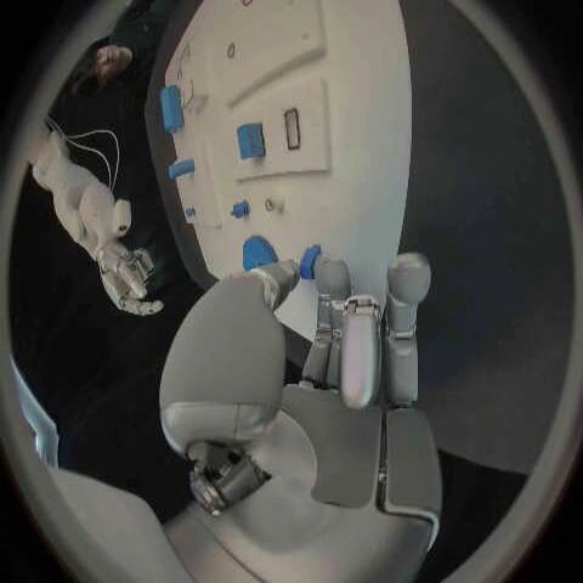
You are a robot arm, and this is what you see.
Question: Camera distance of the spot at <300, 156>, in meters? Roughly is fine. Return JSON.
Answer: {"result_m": 0.10}

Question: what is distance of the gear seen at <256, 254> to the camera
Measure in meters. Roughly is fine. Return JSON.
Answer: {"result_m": 0.18}

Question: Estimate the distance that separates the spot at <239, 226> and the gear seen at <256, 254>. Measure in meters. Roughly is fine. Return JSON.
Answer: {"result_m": 0.05}

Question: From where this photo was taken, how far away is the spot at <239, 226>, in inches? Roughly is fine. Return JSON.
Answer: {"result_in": 8}

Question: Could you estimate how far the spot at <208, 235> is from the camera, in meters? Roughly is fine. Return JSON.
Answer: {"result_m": 0.29}

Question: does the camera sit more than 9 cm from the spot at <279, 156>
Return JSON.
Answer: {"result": true}

